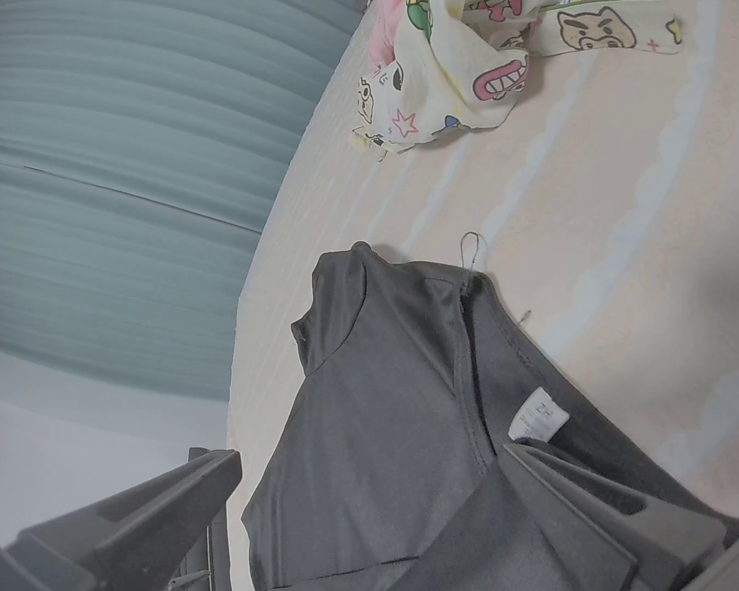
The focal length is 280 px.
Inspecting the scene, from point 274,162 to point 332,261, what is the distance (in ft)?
4.287

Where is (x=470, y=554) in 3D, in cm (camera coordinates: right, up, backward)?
(5.4, -13.3, -10.7)

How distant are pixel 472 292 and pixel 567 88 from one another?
154mm

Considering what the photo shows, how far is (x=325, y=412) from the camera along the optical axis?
0.925 feet

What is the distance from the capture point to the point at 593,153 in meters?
0.122

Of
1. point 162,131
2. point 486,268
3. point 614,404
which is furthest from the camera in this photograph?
point 162,131

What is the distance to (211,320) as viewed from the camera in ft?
5.999

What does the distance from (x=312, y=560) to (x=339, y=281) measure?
0.319 m

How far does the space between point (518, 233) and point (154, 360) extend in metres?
2.453

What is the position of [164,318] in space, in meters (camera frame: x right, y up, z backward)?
(-1.428, -0.147, -1.683)

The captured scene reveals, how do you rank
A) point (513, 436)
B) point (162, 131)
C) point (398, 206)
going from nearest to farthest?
1. point (513, 436)
2. point (398, 206)
3. point (162, 131)

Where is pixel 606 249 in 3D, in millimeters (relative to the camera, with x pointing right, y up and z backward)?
(112, 23, -109)

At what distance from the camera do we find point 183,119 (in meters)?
1.115

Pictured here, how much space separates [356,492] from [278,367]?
320 mm

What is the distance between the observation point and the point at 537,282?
0.138 meters

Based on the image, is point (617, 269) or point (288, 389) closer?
point (617, 269)

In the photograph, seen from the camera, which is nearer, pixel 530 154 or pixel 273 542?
pixel 530 154

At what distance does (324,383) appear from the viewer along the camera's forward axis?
29.8 centimetres

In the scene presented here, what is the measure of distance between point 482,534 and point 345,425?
6.21 inches

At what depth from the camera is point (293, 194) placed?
807mm

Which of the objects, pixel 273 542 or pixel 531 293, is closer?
pixel 531 293

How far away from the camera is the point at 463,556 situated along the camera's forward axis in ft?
0.358

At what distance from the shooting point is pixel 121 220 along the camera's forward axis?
1.260m
